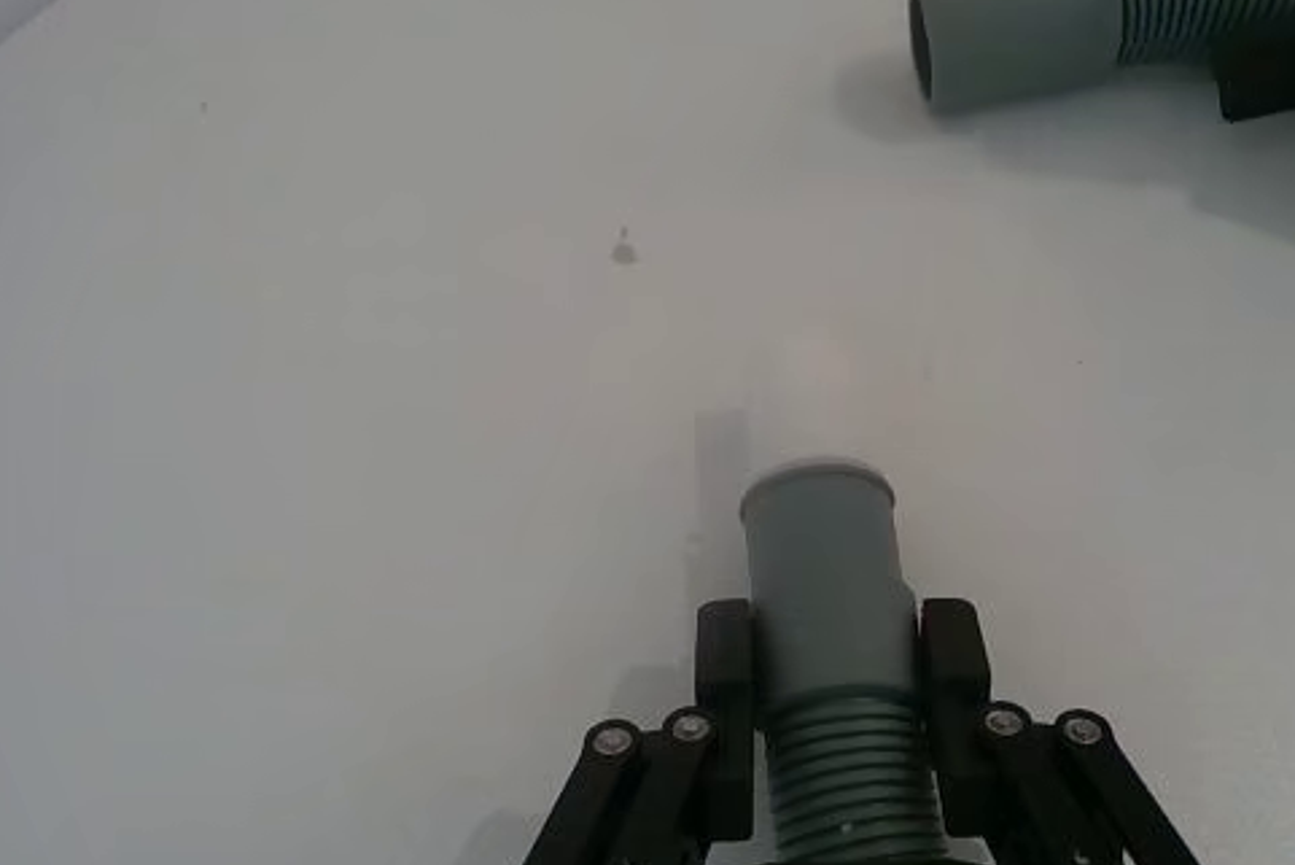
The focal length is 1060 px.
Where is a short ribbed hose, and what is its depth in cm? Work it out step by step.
Pixel: (835, 777)
Endpoints: (761, 673), (916, 653)
Apparent size = sqrt((916 - 761)**2 + (673 - 653)**2) = 156 px
True size ~ 2.1 cm
Depth = focal length * true size / apparent size = 1060 * 2.1 / 156 = 14.3 cm
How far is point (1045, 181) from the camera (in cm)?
23.2
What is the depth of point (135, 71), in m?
0.266
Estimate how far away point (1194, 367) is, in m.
0.207
